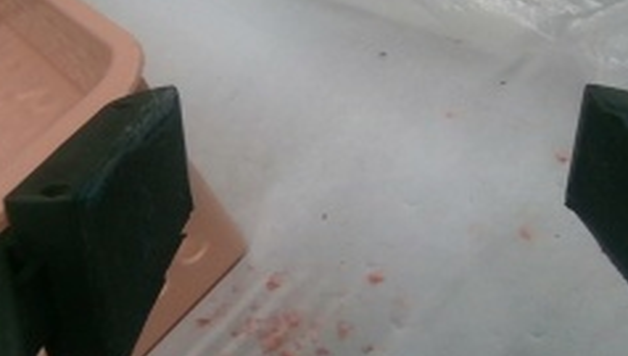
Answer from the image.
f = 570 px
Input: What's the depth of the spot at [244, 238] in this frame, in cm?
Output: About 18.9 cm.
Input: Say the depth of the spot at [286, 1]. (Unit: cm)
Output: Maybe 26.7 cm.
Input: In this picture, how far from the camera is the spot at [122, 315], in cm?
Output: I'd estimate 8.4 cm.
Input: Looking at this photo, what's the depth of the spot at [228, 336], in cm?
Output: It's about 17.4 cm away.
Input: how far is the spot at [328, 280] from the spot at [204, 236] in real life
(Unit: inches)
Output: Close to 1.5 in.
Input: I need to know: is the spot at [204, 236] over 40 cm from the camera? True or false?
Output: False.
